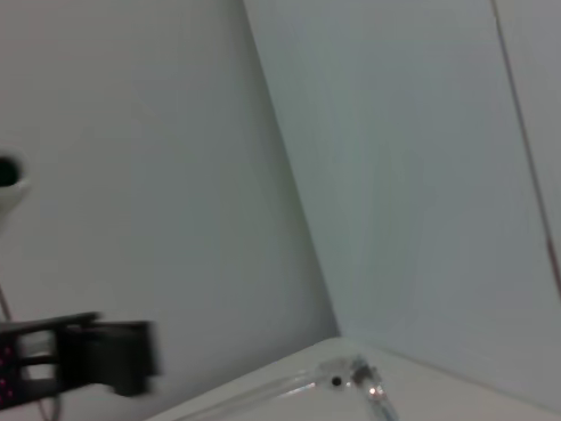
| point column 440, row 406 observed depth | 23.5 in |
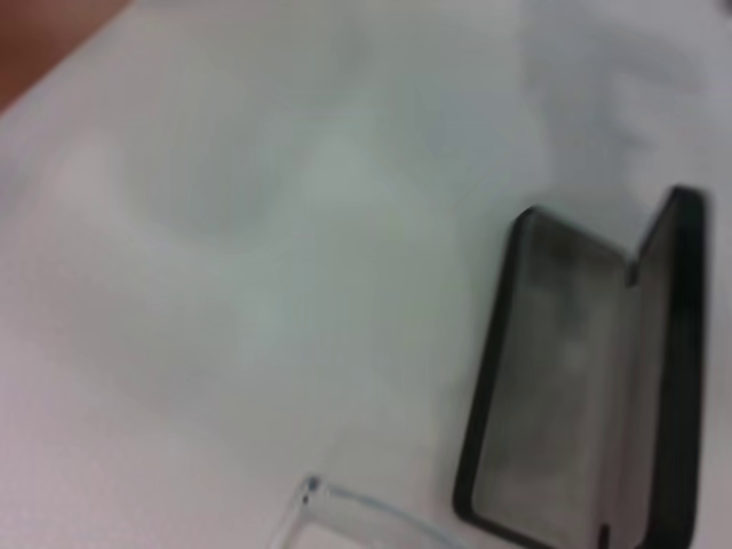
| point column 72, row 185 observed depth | 10.2 in |
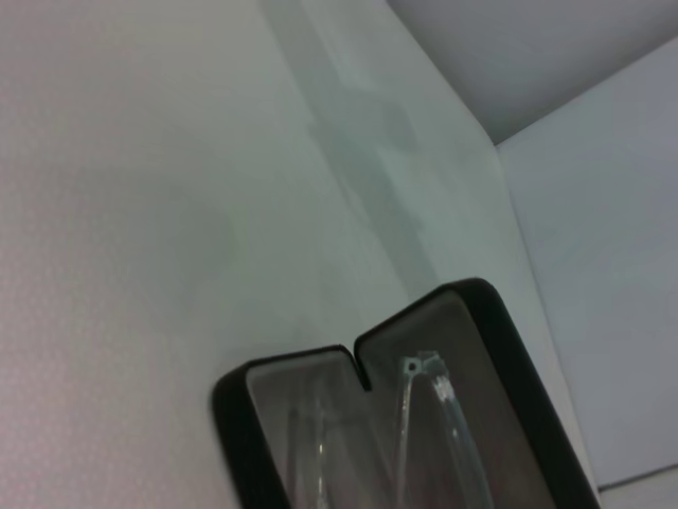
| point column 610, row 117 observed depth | 21.7 in |
